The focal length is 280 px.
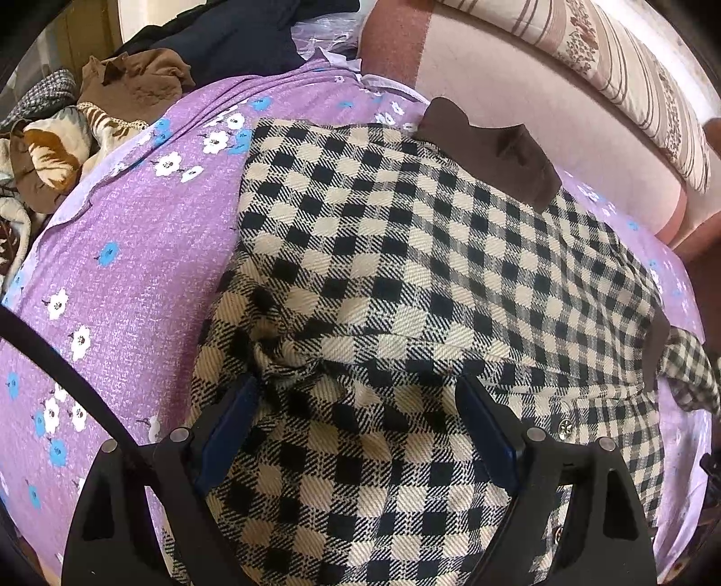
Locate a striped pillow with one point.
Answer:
(630, 81)

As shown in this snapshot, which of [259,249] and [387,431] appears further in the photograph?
[259,249]

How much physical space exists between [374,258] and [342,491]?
11.3cm

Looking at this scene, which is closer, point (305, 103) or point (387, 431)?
point (387, 431)

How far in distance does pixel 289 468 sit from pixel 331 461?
20mm

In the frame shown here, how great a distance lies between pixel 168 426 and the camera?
0.111m

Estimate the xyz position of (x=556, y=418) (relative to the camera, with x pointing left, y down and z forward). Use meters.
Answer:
(-0.133, 0.079, 0.138)

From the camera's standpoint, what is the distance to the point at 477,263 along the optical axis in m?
0.166

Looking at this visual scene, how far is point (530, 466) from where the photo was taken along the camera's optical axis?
5.3cm

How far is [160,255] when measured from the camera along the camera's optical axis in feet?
0.500

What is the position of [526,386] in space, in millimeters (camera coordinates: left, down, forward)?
(-98, 50, 135)

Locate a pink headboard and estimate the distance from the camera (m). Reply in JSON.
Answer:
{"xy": [495, 90], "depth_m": 0.289}

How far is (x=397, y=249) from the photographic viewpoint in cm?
14.2

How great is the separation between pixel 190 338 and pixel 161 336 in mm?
21

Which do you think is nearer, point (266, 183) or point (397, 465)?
point (397, 465)

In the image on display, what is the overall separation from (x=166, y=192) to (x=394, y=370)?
0.723 feet

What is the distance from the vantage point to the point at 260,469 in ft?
0.325

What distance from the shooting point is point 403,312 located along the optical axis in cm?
12.9

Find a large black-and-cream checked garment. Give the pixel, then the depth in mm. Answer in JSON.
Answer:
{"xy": [405, 280], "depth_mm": 134}

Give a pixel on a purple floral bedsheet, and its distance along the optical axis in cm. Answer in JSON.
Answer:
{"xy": [135, 253], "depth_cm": 15.0}

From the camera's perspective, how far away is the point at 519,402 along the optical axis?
133mm
